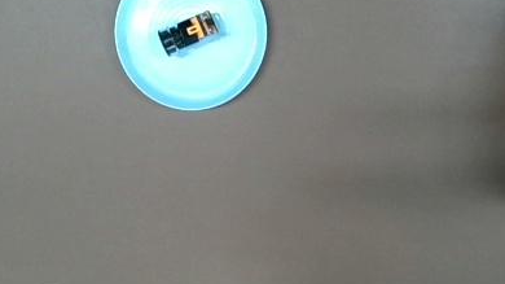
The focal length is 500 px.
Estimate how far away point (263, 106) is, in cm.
63.1
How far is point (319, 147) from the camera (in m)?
0.636
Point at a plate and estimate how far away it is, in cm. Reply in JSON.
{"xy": [202, 77], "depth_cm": 62.4}
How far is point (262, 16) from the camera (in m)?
0.600
